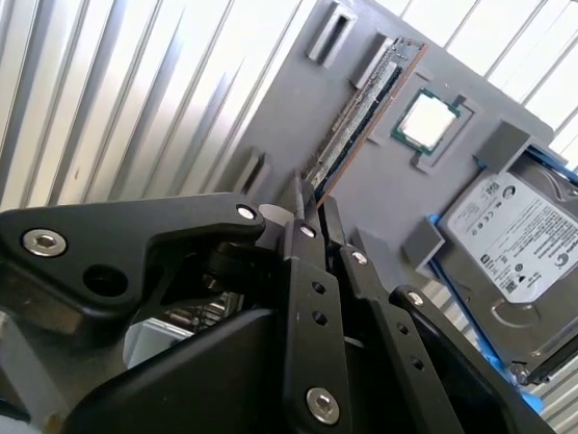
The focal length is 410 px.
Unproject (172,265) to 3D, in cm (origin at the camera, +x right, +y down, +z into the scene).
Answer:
(-2.6, 1.1, 9.3)

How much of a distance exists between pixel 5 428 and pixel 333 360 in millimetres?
223

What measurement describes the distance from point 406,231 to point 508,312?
11.5 centimetres

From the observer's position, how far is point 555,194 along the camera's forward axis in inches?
9.79

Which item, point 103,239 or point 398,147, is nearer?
point 103,239

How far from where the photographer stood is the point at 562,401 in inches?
18.69

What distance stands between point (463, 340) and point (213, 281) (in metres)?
0.07

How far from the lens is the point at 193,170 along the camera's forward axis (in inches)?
12.49

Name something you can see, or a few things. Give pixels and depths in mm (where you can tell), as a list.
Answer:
- ram (359,107)
- small square silver chip (425,121): 289 mm

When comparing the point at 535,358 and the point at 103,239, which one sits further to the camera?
the point at 535,358

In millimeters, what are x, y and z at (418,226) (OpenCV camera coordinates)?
(107, 8, 339)

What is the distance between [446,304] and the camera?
1.295 feet

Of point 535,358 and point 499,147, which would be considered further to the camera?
point 499,147

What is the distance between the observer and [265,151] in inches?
12.09

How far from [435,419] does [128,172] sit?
297mm

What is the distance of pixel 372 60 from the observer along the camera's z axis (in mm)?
261

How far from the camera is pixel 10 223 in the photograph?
2.60 inches

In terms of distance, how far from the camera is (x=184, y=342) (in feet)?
0.23
